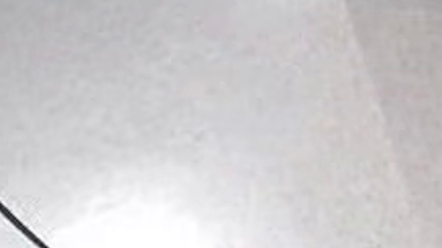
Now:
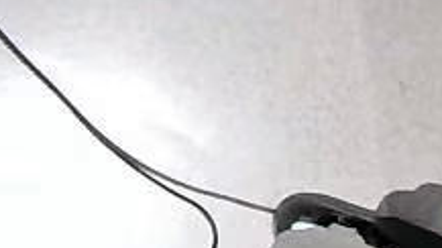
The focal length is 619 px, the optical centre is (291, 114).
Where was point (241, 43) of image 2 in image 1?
[271, 194]
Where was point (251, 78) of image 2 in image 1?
[288, 230]
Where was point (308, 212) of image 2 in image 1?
out of view
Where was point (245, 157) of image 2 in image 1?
out of view
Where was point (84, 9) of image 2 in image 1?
[107, 187]
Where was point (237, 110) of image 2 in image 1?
out of view
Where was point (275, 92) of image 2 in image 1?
[316, 241]
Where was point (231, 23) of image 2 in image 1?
[257, 174]
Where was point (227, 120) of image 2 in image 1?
out of view
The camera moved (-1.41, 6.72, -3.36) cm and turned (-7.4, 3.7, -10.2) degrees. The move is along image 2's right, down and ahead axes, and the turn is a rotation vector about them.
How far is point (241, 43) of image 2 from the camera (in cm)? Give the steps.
Same point in image 1: (271, 194)
Lens distortion: small
With the camera's turn undone = (271, 194) rotated by (7.4, -3.7, 10.2) degrees = (225, 106)
Parallax in y = 106 - 43 = 63 px
Pixels from centre = 106 - 114 = -8 px
Depth = (focal length * move down - pixels from centre * move ahead) / parallax = (619 * 6.72 - (-8) * (-3.36)) / 63 = (4159.68 - 26.88) / 63 = 4132.8 / 63 = 65.6 cm
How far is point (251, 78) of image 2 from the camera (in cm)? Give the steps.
Same point in image 1: (288, 230)
Lens distortion: small
With the camera's turn undone = (288, 230) rotated by (7.4, -3.7, 10.2) degrees = (235, 144)
Parallax in y = 144 - 78 = 66 px
Pixels from centre = 144 - 114 = 30 px
Depth = (focal length * move down - pixels from centre * move ahead) / parallax = (619 * 6.72 - 30 * (-3.36)) / 66 = (4159.68 - (-100.8)) / 66 = 4260.48 / 66 = 64.6 cm
